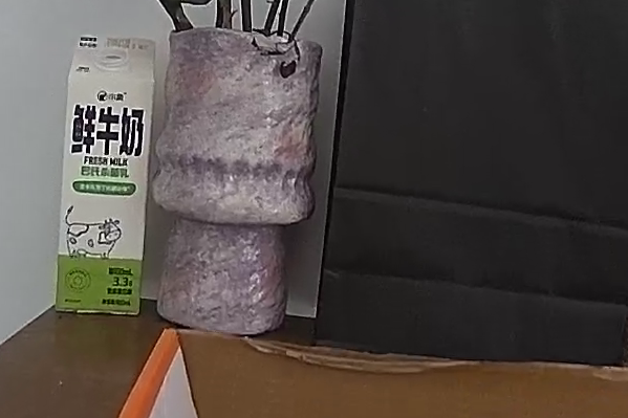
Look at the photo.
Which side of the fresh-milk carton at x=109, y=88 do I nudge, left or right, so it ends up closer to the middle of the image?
left
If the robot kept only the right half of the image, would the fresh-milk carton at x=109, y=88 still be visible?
no
